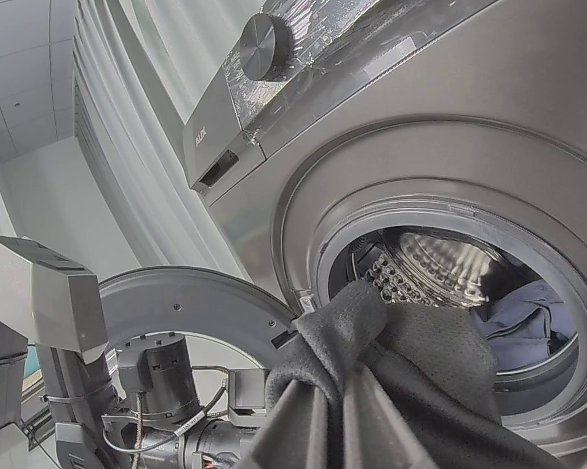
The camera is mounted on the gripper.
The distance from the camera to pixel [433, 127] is 18.1cm.
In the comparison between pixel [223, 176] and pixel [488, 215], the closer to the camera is pixel [488, 215].
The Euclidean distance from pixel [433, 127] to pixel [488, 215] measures 7.6cm.
